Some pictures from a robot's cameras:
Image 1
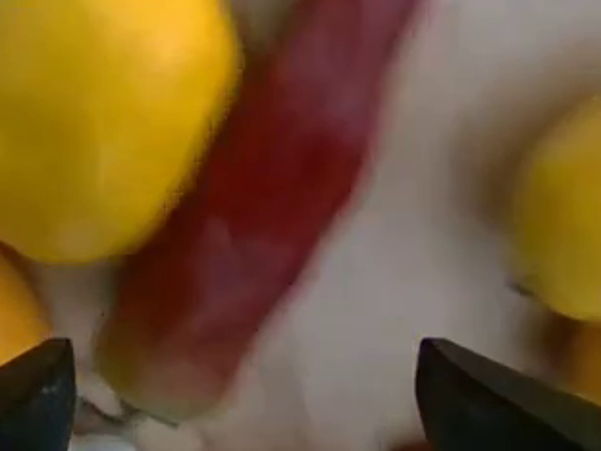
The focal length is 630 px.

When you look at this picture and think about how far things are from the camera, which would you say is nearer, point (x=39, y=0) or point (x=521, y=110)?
point (x=39, y=0)
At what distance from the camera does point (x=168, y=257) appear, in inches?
5.2 inches
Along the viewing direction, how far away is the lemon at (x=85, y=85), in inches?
4.0 inches
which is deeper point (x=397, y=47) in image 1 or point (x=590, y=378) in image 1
point (x=590, y=378) in image 1
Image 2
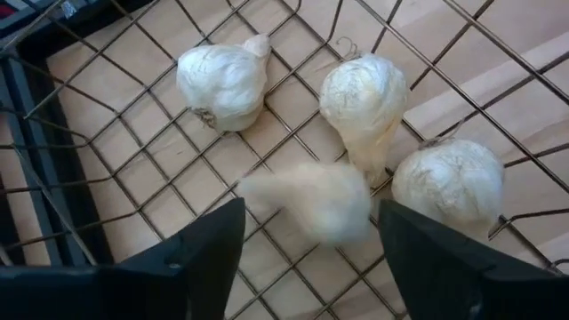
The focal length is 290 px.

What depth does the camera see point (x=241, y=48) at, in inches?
5.9 inches
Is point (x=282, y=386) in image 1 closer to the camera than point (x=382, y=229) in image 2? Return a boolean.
false
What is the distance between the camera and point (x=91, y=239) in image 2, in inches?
6.9 inches
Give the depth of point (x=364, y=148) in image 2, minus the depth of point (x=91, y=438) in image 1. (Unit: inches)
-1.0 inches
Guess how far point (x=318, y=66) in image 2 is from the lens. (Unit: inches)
7.0 inches
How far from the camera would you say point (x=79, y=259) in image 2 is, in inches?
6.6 inches
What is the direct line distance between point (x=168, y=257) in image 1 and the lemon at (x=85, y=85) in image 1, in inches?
1.8 inches
